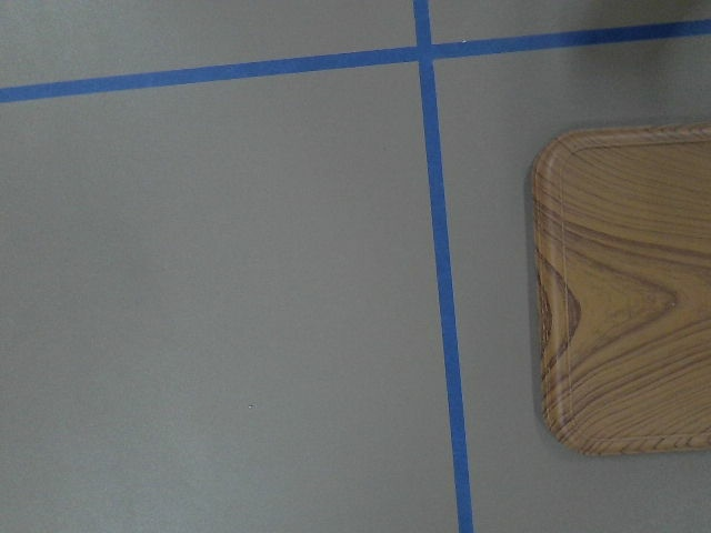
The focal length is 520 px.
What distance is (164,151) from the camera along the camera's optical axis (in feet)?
1.157

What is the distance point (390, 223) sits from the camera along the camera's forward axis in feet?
1.156

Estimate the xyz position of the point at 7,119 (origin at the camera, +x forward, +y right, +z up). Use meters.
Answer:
(0.354, -0.240, 0.103)

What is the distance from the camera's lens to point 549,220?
0.336m

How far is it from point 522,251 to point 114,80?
11.87 inches

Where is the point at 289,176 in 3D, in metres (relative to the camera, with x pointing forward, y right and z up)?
(0.352, -0.045, 0.063)

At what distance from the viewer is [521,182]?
34.9cm

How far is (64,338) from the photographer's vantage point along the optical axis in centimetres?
35.9

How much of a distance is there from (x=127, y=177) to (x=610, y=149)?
1.058 feet

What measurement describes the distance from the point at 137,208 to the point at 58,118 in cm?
8.2

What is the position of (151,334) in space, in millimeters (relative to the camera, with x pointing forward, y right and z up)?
(358, -142, -46)

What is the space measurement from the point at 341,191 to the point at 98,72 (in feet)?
0.607

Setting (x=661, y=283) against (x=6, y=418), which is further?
(x=6, y=418)

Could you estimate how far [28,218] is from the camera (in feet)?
1.169

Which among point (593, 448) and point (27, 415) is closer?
point (593, 448)

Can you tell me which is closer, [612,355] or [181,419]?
[612,355]

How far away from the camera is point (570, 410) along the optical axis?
1.113 ft

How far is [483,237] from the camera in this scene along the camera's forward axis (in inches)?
13.83

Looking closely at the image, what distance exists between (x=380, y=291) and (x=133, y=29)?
0.245m

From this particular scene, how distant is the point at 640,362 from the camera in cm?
33.7

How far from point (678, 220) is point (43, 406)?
0.448 metres
